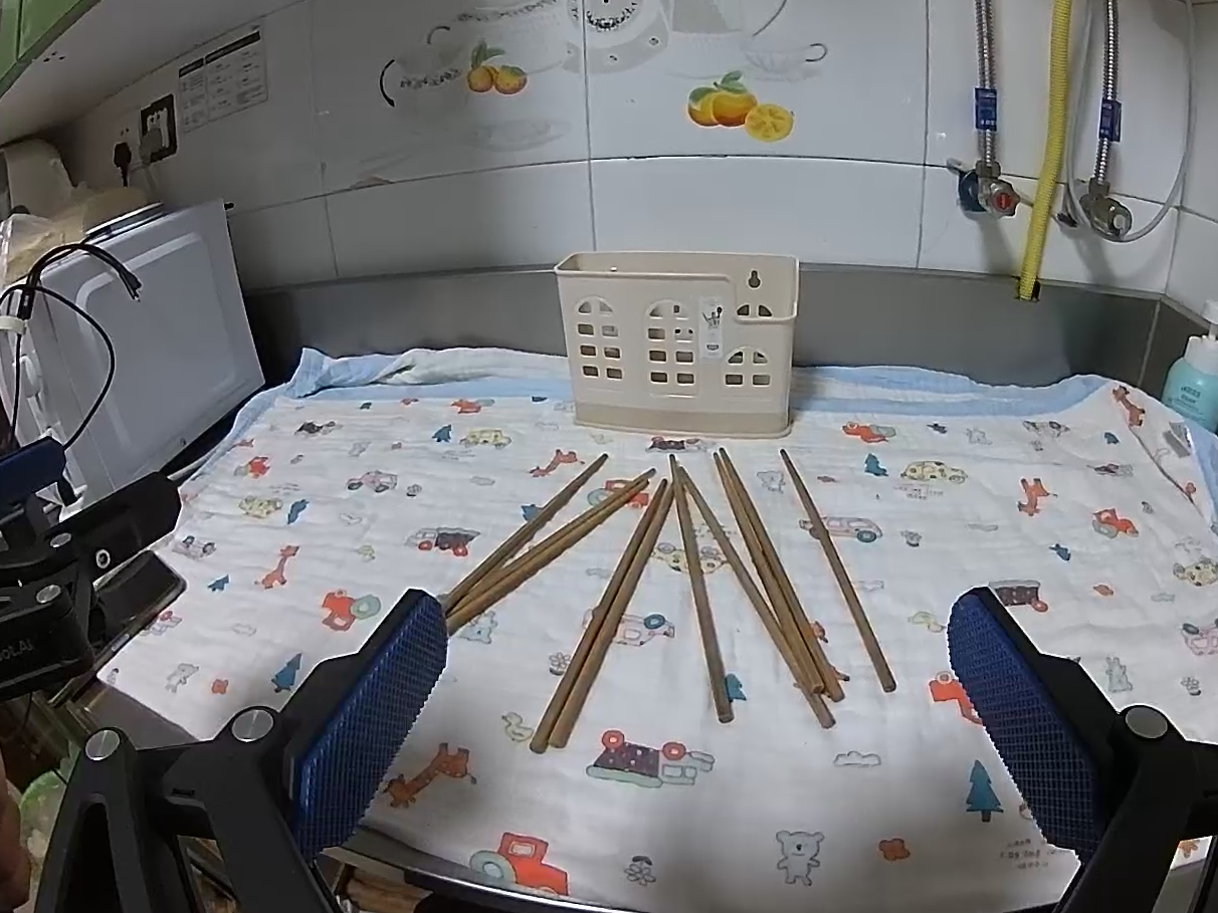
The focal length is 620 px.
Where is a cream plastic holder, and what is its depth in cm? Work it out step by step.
Location: (679, 343)
Opposite edges: (566, 338), (792, 347)
Span in pixels = √((792 − 566)² + (347 − 338)²) = 226 px
Actual span ≈ 18.9 cm
Depth = focal length × actual span / span in pixels = 620 × 18.9 / 226 = 51.8 cm
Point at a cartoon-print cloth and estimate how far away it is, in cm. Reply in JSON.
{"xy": [885, 819], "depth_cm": 22.6}
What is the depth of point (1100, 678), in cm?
27.5
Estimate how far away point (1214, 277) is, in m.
0.47
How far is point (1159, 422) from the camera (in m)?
0.46
